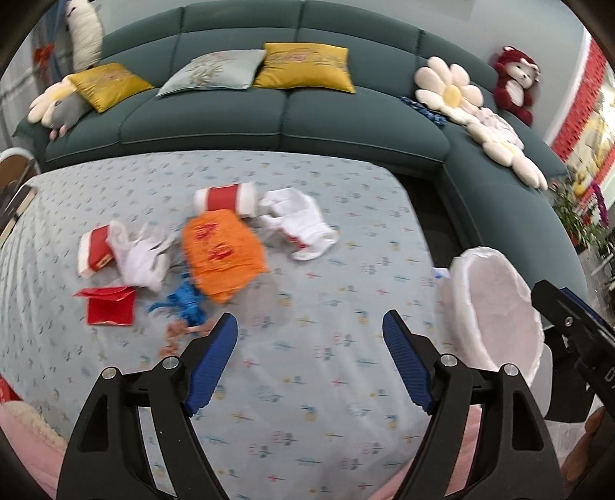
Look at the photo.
1. Is it the point at 132,354 or the point at 446,374 that's closer to the camera?
point at 446,374
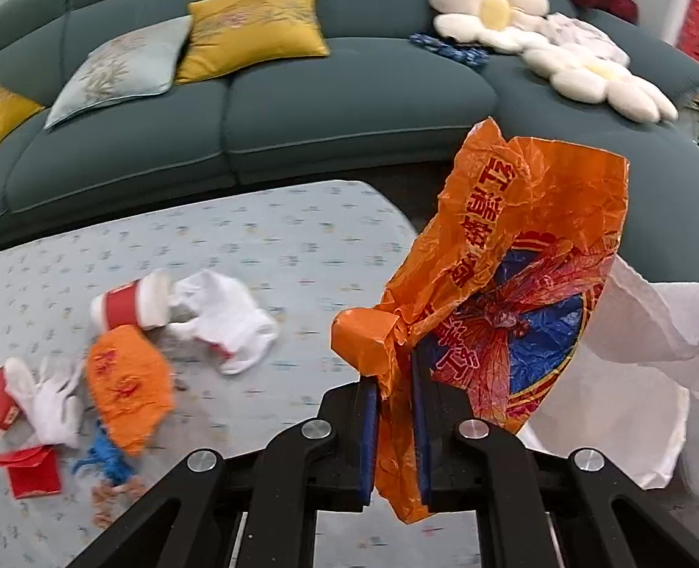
2. Is it the point at 191,264 or the point at 333,124 that's closer to the camera?
point at 191,264
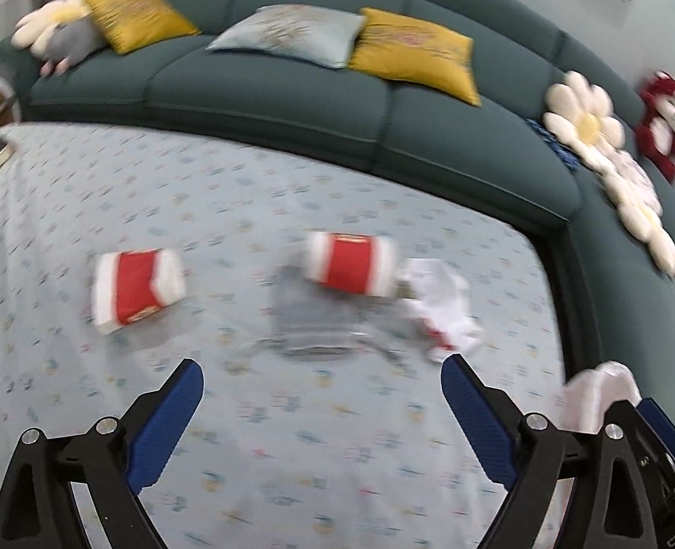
3. Is it the point at 424,340 or the point at 268,399 that's closer to the camera?
point at 268,399
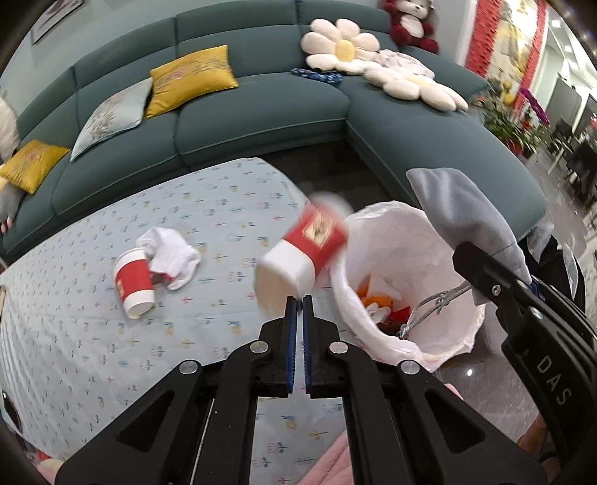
4. Is it the point at 126,347 or the point at 210,194 that's closer to the camera?
point at 126,347
